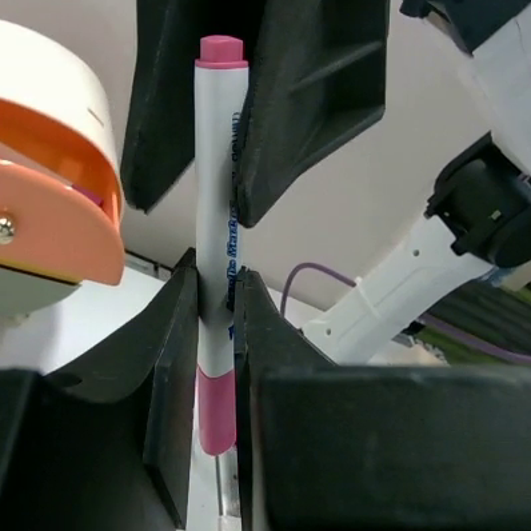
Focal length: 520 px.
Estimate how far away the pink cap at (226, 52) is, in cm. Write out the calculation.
Physical span ~ 1.0 cm
Opposite edges: (200, 52), (243, 52)
Apparent span = 243 - 200 = 43 px
Depth = focal length * physical span / apparent span = 520 * 1.0 / 43 = 12.1 cm
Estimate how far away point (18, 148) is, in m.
0.443
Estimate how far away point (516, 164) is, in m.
0.420
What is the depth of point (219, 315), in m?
0.148
